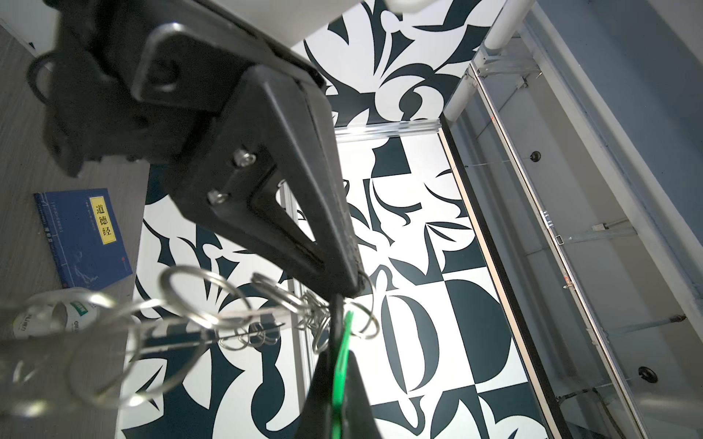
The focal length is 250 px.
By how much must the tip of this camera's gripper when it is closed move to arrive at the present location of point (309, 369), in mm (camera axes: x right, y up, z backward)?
(-59, -274, -485)

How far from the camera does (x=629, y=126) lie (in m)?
1.59

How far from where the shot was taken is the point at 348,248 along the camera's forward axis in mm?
95

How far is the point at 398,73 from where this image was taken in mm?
673

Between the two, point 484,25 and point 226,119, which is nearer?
point 226,119

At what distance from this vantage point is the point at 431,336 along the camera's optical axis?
0.63 meters

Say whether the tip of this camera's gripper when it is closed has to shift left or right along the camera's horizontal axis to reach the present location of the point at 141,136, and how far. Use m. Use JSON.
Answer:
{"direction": "left", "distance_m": 0.061}

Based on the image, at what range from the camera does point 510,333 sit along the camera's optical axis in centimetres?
63.9

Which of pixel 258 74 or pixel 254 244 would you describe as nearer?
pixel 258 74

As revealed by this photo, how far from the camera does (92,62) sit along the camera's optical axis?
0.199 ft

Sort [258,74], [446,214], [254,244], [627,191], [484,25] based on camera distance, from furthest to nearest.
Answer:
[627,191], [446,214], [484,25], [254,244], [258,74]

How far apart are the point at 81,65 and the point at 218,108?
1.25 inches

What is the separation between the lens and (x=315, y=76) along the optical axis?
132 millimetres

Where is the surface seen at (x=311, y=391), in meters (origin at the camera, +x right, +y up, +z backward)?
(-0.007, -0.046, -0.072)

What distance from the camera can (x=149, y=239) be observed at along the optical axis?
0.68 meters

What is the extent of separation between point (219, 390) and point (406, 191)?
0.71m

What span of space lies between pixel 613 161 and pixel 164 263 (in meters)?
2.49

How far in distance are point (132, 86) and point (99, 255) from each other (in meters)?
0.62

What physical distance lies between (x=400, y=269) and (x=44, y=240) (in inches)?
28.82

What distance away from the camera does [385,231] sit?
0.73m

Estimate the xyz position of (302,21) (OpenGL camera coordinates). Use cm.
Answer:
(-1.3, 7.4, -9.7)

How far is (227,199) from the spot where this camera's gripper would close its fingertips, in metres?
0.07

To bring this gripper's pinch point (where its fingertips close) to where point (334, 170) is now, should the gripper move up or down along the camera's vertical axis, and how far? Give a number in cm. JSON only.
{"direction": "up", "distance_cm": 7.0}

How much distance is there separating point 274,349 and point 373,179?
1.757 feet

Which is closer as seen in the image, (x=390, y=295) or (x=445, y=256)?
(x=390, y=295)

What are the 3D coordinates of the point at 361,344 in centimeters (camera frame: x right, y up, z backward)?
(6.5, -28.8, -62.1)

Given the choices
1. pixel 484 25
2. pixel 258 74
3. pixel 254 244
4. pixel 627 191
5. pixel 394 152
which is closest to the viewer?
pixel 258 74
